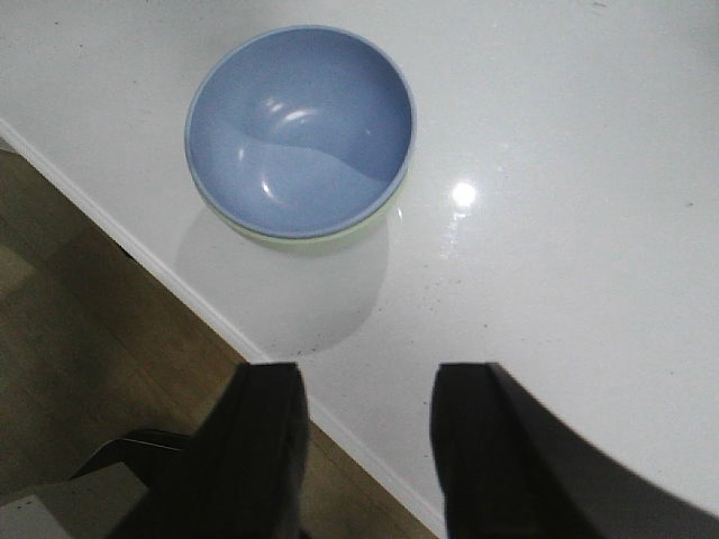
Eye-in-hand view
Camera distance of the spot at pixel column 584, row 308? Use cm. Reply in plain English. In this image, the depth of the spot at pixel column 584, row 308 is roughly 34.6 cm.
Camera distance of the spot at pixel column 429, row 334? Use cm. Reply in plain English. In this image, the depth of the spot at pixel column 429, row 334 is roughly 34.2 cm.
Camera distance of the spot at pixel column 83, row 309? Use cm. Reply in plain English. In this image, the depth of the spot at pixel column 83, row 309 is roughly 114.2 cm.
Camera distance of the spot at pixel column 413, row 416? Use cm. Reply in plain English. In this image, the depth of the spot at pixel column 413, row 416 is roughly 32.2 cm.
Camera distance of the spot at pixel column 262, row 73? Use cm. Reply in plain English. In this image, the depth of the spot at pixel column 262, row 73 is roughly 35.3 cm.
Camera distance of the spot at pixel column 636, row 60? Use cm. Reply in plain English. In this image, the depth of the spot at pixel column 636, row 60 is roughly 43.1 cm.
Along the viewing direction, how far away is the spot at pixel column 566, row 362? Use cm. Reply in plain English. The depth of the spot at pixel column 566, row 362 is 33.3 cm.
How far is the spot at pixel column 566, row 362 from the spot at pixel column 83, row 309? Use cm. Reply in plain English. In the real scene, the spot at pixel column 566, row 362 and the spot at pixel column 83, row 309 are separated by 106.1 cm, point to point.
